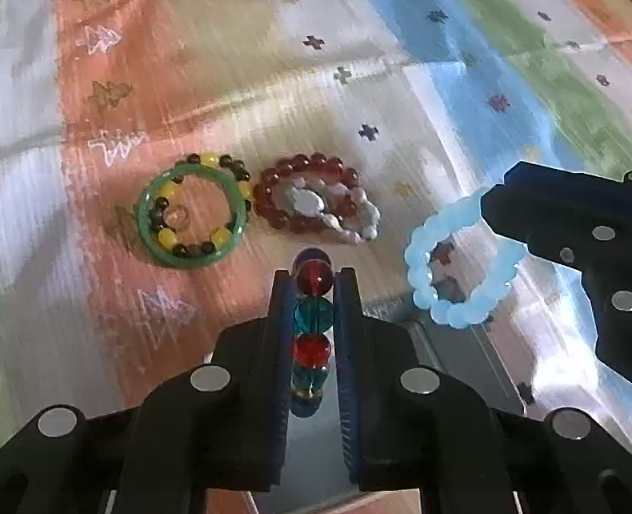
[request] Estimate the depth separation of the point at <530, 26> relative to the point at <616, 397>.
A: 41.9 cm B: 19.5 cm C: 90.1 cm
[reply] B
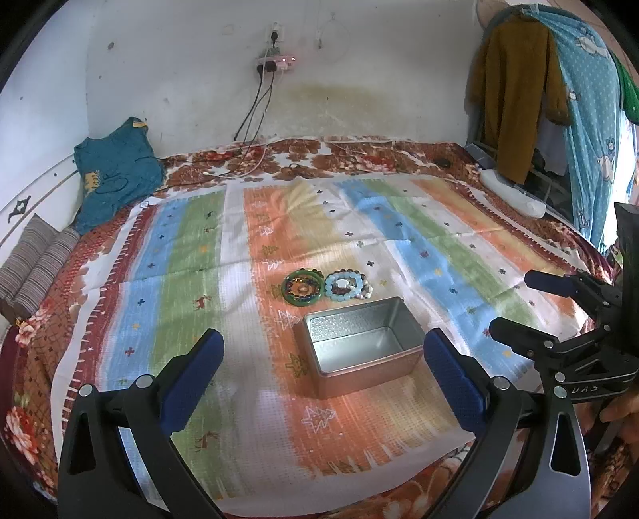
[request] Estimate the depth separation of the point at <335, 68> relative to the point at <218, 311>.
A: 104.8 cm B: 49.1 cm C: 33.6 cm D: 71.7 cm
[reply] B
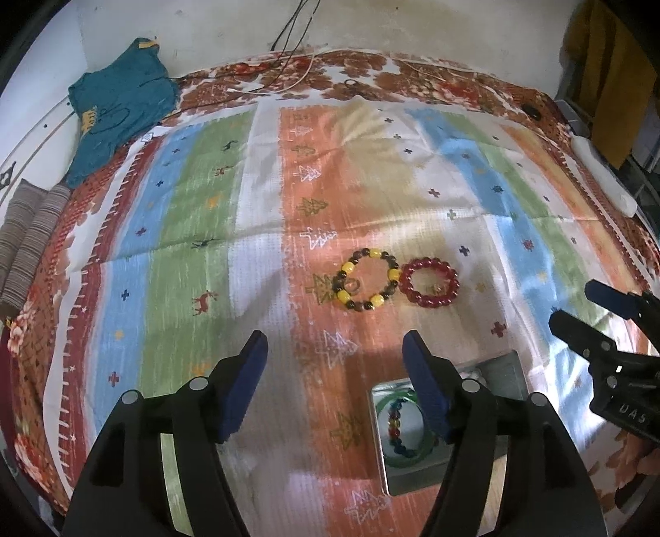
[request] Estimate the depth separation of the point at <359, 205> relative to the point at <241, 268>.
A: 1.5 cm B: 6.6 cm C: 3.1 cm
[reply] B
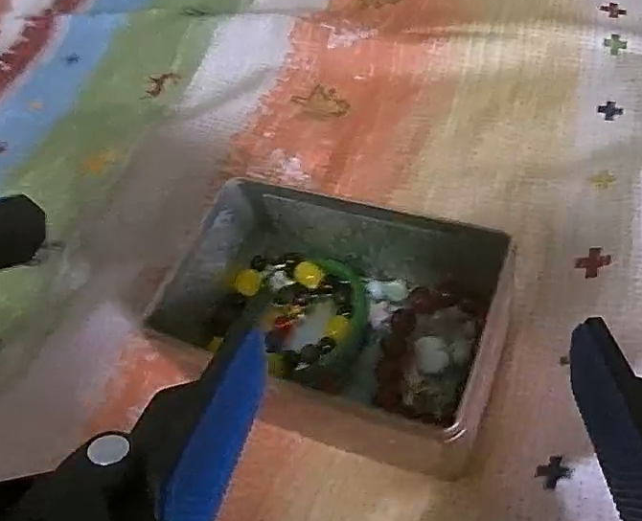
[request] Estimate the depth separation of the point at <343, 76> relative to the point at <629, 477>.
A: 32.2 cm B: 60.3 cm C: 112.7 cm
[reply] A
